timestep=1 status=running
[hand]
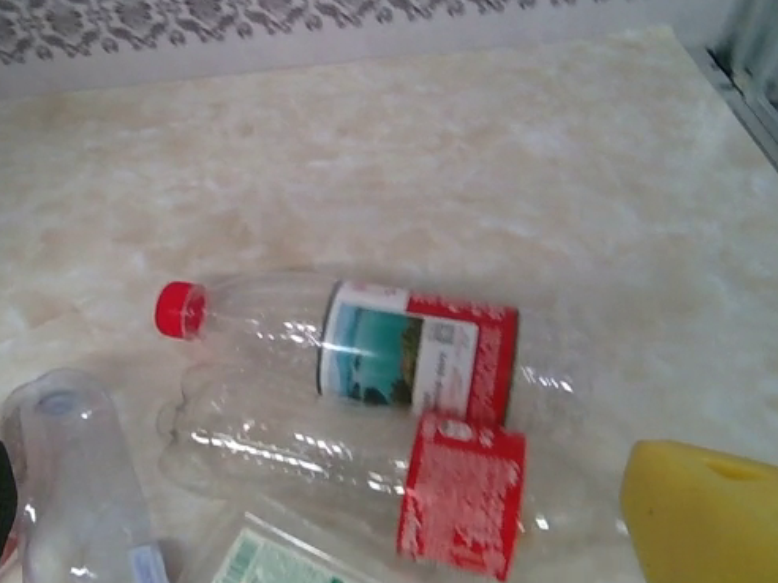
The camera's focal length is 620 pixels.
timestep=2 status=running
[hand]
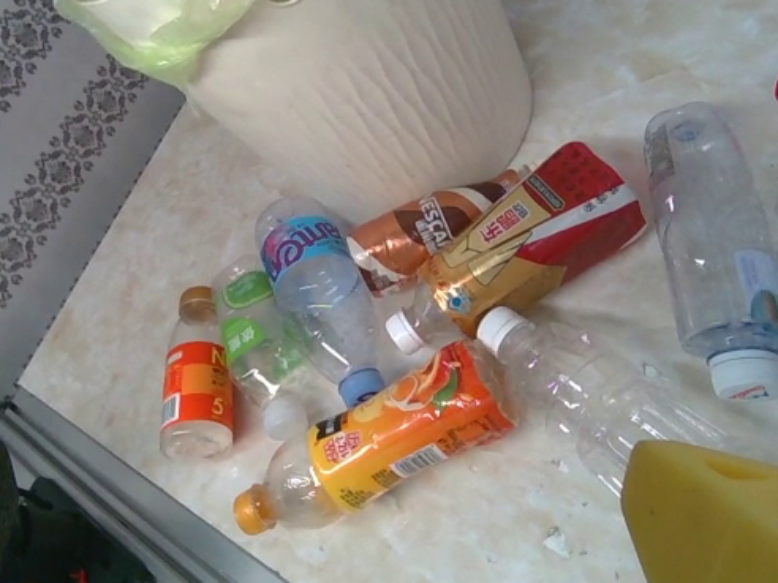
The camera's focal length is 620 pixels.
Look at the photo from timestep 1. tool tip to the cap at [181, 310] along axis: 21.8 cm
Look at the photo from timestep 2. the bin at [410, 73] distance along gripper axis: 34.0 cm
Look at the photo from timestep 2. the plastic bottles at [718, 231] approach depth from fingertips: 24.6 cm
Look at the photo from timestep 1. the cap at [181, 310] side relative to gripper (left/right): Left
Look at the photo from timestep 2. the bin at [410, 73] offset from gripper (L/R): 6.3 cm to the right
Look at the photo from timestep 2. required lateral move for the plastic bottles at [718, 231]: Right
